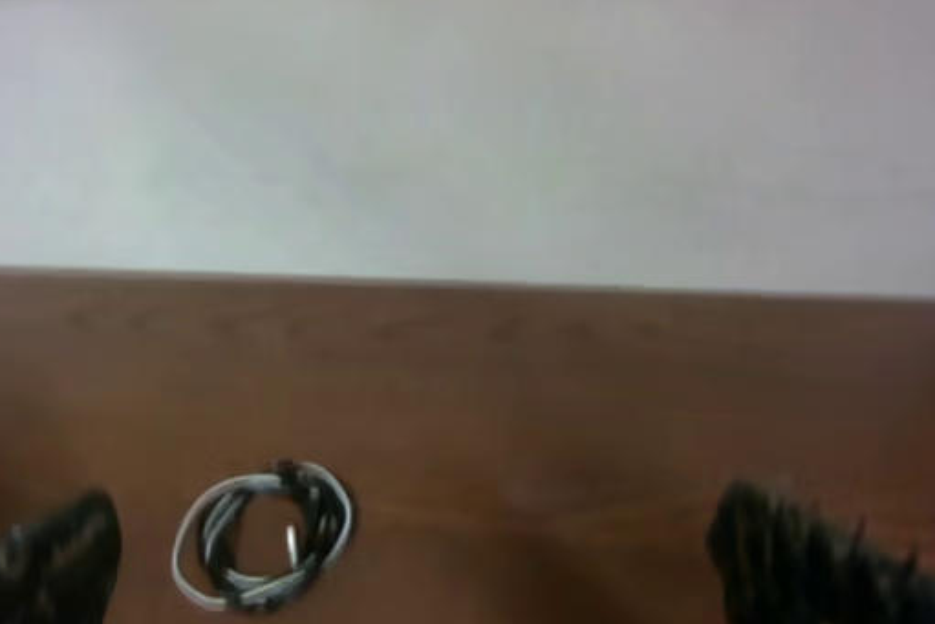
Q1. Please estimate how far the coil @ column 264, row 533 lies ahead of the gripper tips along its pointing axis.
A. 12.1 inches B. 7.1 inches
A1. A

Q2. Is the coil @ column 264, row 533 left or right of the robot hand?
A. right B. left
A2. B

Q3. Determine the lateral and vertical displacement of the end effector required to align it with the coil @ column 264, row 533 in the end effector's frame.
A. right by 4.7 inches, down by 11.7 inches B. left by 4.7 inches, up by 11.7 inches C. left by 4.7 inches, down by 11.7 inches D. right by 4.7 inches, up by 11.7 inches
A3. C

